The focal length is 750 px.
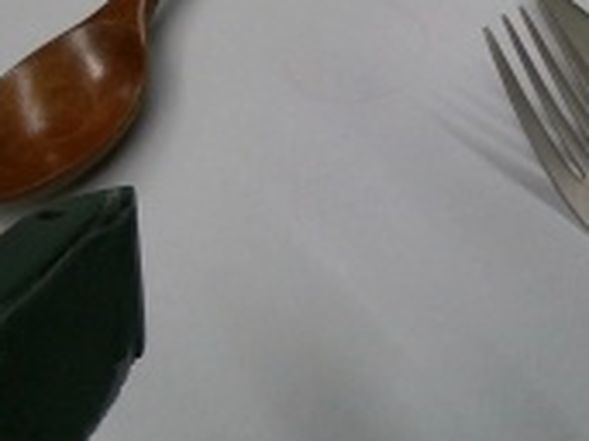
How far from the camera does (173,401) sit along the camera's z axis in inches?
6.07

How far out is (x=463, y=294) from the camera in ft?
0.502

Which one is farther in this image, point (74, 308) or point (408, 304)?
point (408, 304)

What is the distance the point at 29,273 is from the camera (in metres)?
0.072

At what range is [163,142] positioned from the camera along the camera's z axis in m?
0.194

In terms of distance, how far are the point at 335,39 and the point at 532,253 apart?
0.083m

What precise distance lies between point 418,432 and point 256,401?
3.2cm

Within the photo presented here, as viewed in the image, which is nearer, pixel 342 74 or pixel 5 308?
pixel 5 308

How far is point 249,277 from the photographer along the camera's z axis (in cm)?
16.6

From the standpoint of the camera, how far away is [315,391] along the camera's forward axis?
0.149 meters

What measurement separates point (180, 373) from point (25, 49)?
0.118 m

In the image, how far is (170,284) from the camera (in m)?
0.170

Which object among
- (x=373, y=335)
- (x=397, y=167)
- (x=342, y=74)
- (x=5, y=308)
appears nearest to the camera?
(x=5, y=308)

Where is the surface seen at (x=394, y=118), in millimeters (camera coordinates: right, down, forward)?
(25, -25, 182)

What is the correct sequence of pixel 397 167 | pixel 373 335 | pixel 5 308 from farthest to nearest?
pixel 397 167 → pixel 373 335 → pixel 5 308

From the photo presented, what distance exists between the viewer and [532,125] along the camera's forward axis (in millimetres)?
171

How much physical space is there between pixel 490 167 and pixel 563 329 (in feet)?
0.138

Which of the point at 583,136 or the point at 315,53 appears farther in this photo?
the point at 315,53

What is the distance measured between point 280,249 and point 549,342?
0.199 ft

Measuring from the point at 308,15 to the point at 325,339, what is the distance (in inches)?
3.87

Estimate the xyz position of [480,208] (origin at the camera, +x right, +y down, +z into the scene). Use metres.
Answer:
(0.042, -0.003, 0.163)

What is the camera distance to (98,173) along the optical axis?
193mm

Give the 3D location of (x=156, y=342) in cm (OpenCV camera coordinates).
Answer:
(-2.8, 2.5, 16.3)
